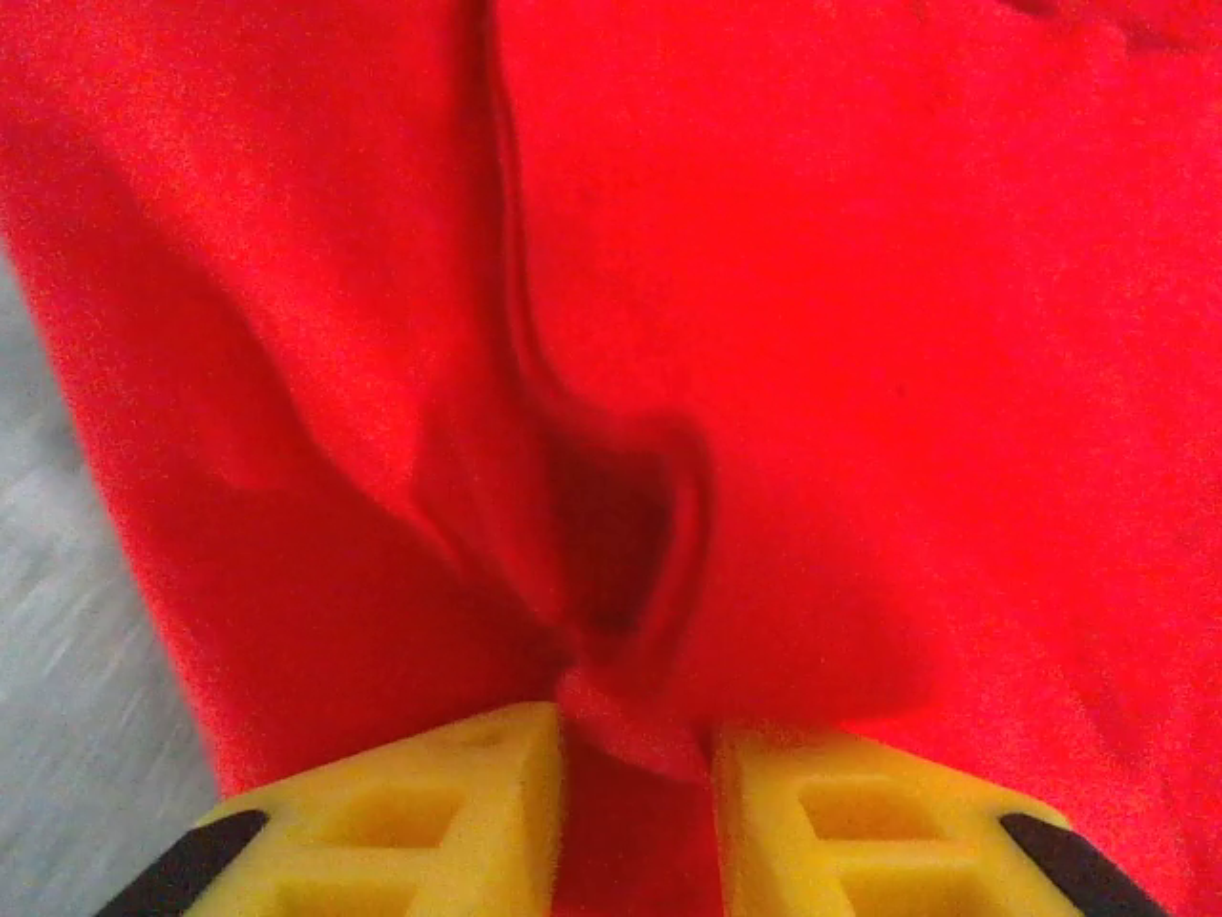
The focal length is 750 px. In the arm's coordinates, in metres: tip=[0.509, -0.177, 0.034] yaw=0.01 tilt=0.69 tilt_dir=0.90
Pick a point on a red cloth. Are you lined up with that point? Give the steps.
Red cloth: at (676, 371)
Spot straight below the gripper: (630, 741)
Error right in the image ≈ 0.006 m
Error up in the image ≈ 0.047 m
Image right, in the arm's axes = (cos(yaw), sin(yaw)) = (cos(0.01), sin(0.01)) = (1.000, 0.010)
Image up, in the arm's axes = (-sin(yaw), cos(yaw)) = (-0.010, 1.000)
Move = error right · image right + error up · image up = 0.006 · (1.000, 0.010) + 0.047 · (-0.010, 1.000) = (0.006, 0.047) m
New position = tip + move = (0.509, -0.177) + (0.006, 0.047) = (0.515, -0.130) m
Length of the move = √(0.006² + 0.047²) = 0.047 m
Lined up (within 0.02 m)? 0.047 ≥ 0.02, so no
